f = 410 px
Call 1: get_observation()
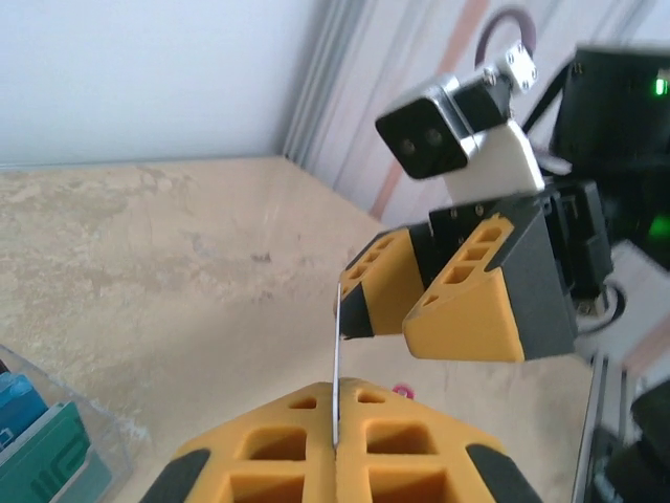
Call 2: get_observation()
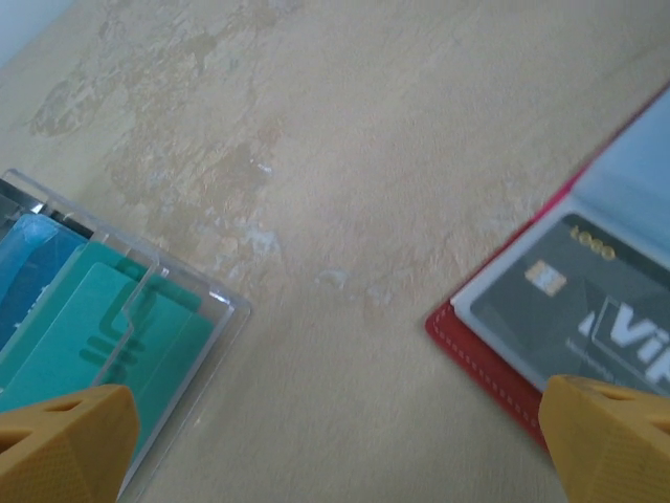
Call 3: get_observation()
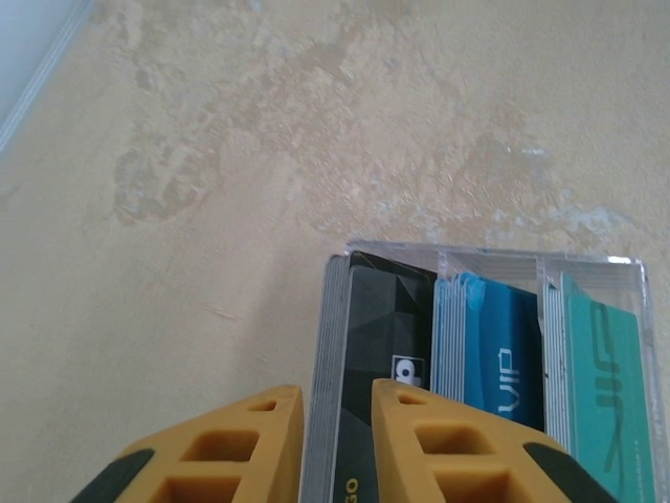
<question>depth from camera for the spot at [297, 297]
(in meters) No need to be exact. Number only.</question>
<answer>0.22</answer>
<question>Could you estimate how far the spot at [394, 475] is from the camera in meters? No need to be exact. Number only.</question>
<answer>0.06</answer>
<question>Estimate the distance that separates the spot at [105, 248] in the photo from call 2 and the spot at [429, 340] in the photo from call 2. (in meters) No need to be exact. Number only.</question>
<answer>0.13</answer>
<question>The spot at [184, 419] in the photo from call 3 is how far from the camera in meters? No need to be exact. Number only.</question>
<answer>0.22</answer>
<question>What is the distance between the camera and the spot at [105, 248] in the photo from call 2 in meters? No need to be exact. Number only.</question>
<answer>0.16</answer>
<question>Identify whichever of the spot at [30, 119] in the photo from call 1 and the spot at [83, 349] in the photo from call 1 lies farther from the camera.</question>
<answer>spot at [30, 119] in the photo from call 1</answer>
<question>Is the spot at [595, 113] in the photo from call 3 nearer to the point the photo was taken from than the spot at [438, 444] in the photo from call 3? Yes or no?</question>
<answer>no</answer>
